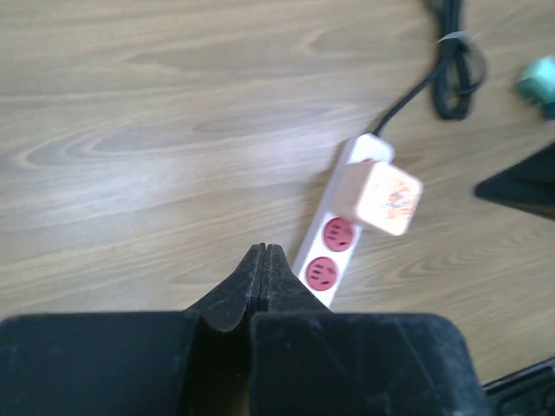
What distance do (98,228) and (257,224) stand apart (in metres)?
0.156

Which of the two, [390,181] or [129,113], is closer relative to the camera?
[390,181]

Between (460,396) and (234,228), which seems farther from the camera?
(234,228)

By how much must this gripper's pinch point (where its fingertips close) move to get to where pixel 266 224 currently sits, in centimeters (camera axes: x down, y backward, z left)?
(-0.3, -21.8, 0.9)

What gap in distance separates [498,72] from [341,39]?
0.731 feet

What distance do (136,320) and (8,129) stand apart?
0.361m

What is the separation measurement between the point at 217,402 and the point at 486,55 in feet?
1.702

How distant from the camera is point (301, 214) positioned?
0.377 m

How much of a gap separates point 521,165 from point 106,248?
397mm

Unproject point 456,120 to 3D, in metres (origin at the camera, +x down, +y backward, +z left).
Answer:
(-0.116, -0.424, -0.222)

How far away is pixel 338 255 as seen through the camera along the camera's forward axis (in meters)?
0.360

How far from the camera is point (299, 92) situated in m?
0.368

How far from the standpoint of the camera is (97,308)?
12.92 inches

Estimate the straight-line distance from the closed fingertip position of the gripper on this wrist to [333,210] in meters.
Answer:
0.207

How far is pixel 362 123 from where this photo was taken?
0.390 metres

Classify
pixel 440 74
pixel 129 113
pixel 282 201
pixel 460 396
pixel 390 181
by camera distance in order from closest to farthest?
pixel 460 396 < pixel 390 181 < pixel 129 113 < pixel 282 201 < pixel 440 74

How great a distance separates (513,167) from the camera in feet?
1.023

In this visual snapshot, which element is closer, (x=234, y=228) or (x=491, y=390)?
(x=234, y=228)

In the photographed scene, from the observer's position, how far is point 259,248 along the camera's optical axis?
138mm

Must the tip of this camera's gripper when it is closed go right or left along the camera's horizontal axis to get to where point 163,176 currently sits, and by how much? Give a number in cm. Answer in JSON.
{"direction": "left", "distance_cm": 11.0}

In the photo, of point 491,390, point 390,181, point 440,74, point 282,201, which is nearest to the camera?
point 390,181

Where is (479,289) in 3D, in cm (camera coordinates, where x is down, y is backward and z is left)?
(10.2, -45.0, -26.7)

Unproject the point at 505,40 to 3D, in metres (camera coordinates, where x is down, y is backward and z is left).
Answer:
(-0.224, -0.435, -0.291)

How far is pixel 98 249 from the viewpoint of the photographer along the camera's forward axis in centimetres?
32.5

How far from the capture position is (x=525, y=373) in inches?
18.75

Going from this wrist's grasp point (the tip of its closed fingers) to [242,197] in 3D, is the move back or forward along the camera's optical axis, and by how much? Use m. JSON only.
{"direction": "forward", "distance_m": 0.209}

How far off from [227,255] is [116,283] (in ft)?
0.366
